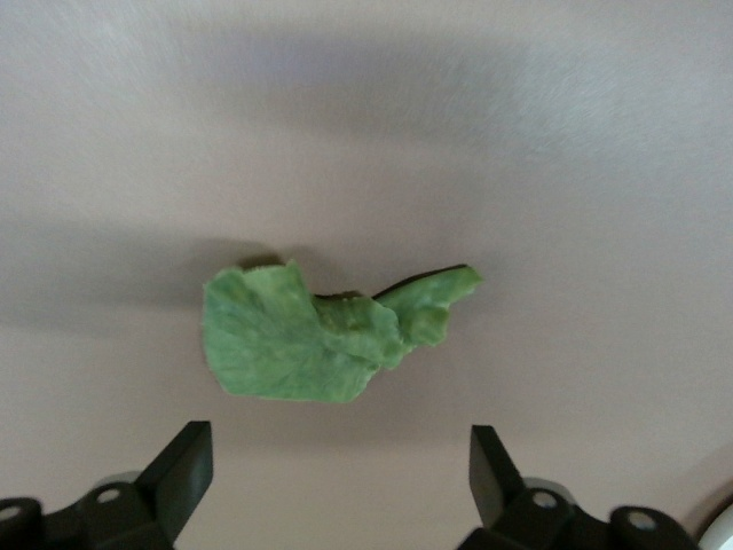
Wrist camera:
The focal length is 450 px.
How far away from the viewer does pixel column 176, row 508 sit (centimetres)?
12.3 cm
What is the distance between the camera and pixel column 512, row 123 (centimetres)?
20.3 cm
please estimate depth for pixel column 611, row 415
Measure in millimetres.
315 mm
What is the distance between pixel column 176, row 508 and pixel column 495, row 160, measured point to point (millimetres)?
187 mm
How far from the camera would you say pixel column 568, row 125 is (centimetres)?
20.9 cm
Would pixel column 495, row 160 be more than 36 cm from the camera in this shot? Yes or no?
no
